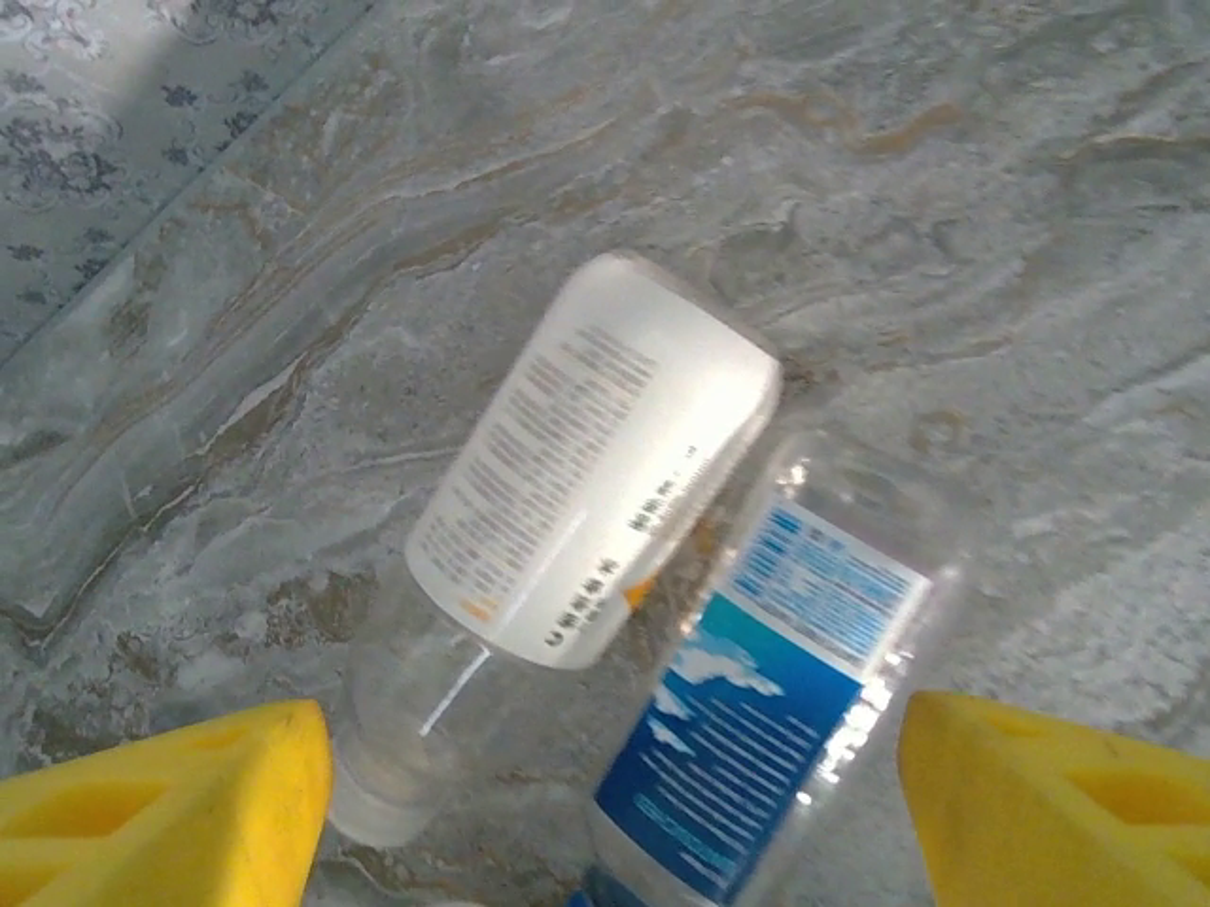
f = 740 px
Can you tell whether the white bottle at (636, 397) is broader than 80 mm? nope
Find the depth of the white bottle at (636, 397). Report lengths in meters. The depth is 0.179 m.
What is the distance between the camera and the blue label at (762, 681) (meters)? Roughly 0.170 m from the viewpoint.
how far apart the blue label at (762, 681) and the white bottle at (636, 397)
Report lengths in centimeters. Looks like 7.3 cm.
